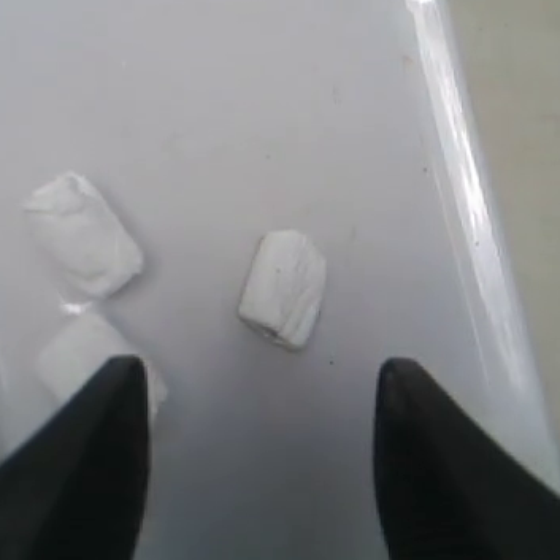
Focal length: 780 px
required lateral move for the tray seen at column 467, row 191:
right
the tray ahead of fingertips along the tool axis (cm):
15.3
